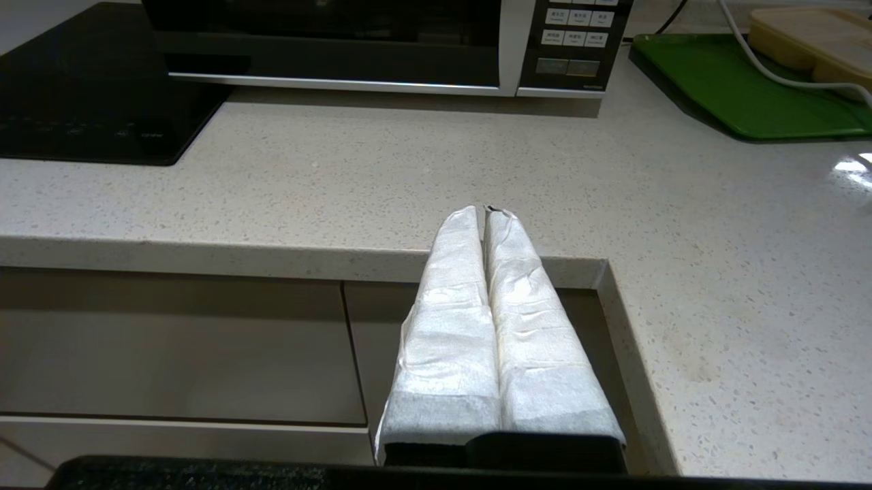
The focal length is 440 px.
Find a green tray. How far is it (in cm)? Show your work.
Position in the image: (697, 67)
Edge pixels: (636, 36), (833, 137)
Span in pixels = √((833 - 636)² + (137 - 36)²) = 221 px
Physical span ≈ 29.5 cm
Depth = focal length × physical span / span in pixels = 440 × 29.5 / 221 = 58.7 cm
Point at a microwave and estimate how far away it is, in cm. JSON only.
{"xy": [504, 48], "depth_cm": 44.5}
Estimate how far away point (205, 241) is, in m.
0.347
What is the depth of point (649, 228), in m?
0.371
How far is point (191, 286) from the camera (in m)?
0.391
